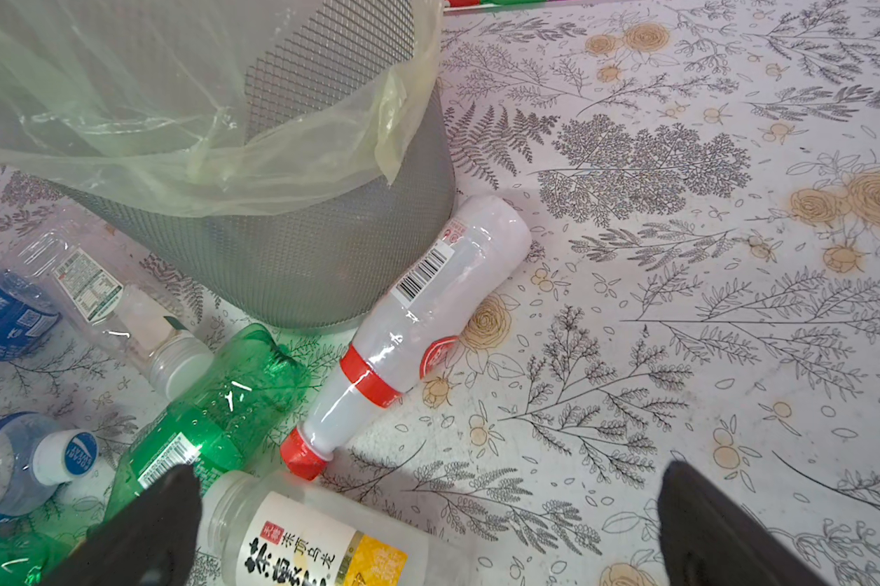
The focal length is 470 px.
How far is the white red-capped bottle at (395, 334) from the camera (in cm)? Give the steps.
Physical size ~ 5.2 cm
Endpoints: (370, 312), (434, 367)
Size in the image = sqrt((434 - 370)**2 + (367 - 312)**2) = 84 px
Depth = focal length * physical size / size in the image = 470 * 5.2 / 84 = 29.1 cm
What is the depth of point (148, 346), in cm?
33.9
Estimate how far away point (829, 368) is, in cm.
27.5
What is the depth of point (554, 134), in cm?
41.1
